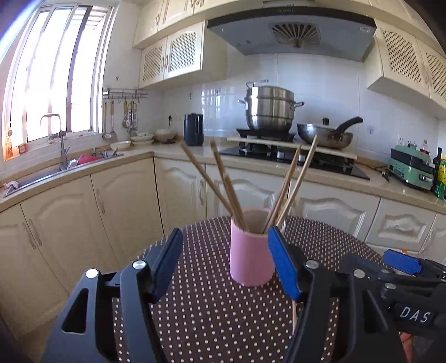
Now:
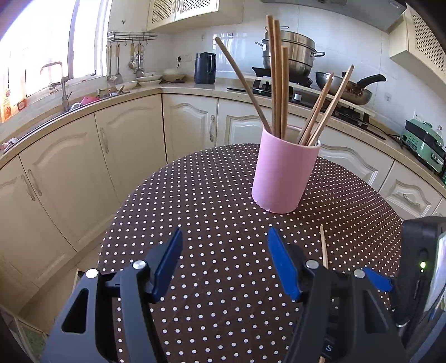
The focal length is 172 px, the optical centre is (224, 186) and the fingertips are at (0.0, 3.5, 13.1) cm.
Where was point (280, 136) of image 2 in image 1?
[244, 229]
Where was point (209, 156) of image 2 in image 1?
[193, 232]
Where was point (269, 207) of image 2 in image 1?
[243, 282]
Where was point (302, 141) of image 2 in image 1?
[269, 224]
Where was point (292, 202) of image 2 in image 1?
[264, 276]
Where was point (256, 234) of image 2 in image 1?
[231, 305]
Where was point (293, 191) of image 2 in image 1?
[263, 269]
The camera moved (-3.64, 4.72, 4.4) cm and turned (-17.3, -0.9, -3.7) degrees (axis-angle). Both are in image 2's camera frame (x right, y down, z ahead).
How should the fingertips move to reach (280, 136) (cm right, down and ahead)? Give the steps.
In image 1: (244, 229)
Lens distortion: too large to triangulate
Estimated depth ≈ 18.5 cm
Right of the camera ≈ 6.4 cm
Down from the camera ≈ -5.7 cm
From the fingertips = (right, down, depth) − fingertips = (6.4, -5.7, 18.5) − (0.0, 3.5, 13.1) = (6.4, -9.2, 5.4) cm
Between the fingers? no
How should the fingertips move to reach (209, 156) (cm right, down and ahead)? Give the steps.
In image 1: (193, 232)
Lens distortion: too large to triangulate
Estimated depth ≈ 36.1 cm
Right of the camera ≈ -3.3 cm
Down from the camera ≈ -6.5 cm
From the fingertips = (right, down, depth) − fingertips = (-3.3, -6.5, 36.1) − (0.0, 3.5, 13.1) = (-3.3, -10.0, 23.0) cm
Between the fingers? no
